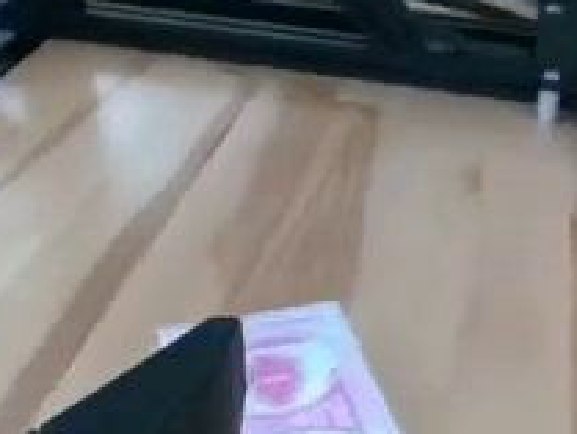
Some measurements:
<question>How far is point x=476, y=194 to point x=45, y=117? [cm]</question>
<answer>roughly 22.8 cm</answer>
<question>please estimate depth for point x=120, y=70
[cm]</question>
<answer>roughly 53.6 cm</answer>
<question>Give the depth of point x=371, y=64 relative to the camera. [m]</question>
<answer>roughly 0.524 m</answer>
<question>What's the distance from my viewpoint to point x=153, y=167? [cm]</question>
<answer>roughly 44.3 cm</answer>
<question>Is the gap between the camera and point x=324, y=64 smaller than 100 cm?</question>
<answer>yep</answer>
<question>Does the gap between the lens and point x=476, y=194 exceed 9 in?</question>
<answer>yep</answer>
